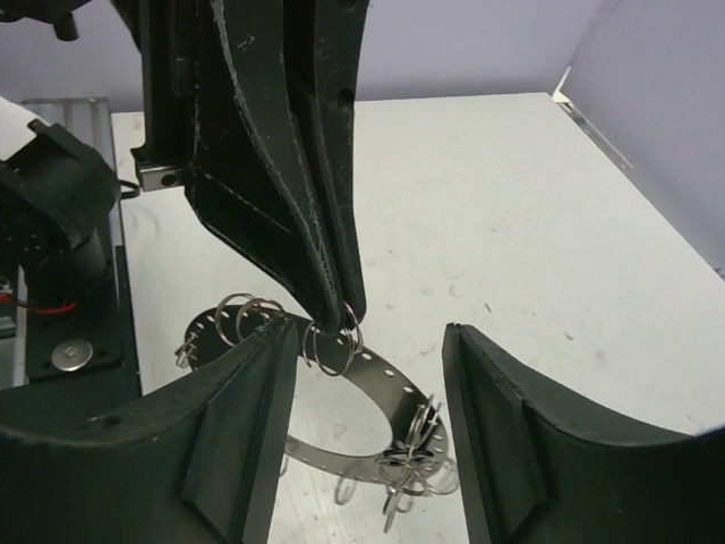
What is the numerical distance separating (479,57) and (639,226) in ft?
1.19

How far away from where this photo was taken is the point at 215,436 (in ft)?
0.27

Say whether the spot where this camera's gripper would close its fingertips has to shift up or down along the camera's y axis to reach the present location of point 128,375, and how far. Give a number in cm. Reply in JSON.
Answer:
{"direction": "down", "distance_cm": 6.8}

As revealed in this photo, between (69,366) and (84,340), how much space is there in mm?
26

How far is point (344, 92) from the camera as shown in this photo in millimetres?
171

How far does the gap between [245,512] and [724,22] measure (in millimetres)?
802

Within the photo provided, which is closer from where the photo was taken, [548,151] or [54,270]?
[54,270]

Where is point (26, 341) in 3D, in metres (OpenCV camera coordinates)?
(-0.277, 0.057, 0.412)

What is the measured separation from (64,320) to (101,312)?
0.03 meters

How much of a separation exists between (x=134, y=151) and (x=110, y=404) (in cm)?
27.6

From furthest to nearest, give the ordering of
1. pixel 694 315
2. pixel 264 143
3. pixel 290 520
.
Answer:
pixel 694 315 → pixel 290 520 → pixel 264 143

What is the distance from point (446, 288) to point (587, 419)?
1.540 feet

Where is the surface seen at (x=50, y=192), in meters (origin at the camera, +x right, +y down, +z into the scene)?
(-0.218, -0.056, 0.349)

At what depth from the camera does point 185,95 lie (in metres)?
0.17

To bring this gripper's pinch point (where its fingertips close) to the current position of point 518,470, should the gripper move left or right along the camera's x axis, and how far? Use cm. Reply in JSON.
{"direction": "right", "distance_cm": 2.3}

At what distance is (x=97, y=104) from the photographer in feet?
2.04

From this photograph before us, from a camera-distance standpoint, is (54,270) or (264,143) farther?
(54,270)

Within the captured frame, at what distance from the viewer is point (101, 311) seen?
44.0cm

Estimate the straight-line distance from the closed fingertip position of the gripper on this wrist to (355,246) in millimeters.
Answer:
38

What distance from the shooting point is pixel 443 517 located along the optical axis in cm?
38.5

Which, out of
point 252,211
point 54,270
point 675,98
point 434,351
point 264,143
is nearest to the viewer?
point 264,143

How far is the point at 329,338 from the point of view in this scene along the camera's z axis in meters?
0.18

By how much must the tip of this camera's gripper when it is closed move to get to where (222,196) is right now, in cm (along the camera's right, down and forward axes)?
(-5.5, -4.7, 4.0)

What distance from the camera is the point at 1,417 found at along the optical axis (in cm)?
37.5

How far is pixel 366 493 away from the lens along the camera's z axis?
1.272ft

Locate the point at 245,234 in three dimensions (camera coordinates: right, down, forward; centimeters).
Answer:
(-4.4, -1.4, 18.9)

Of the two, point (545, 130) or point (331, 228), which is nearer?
point (331, 228)
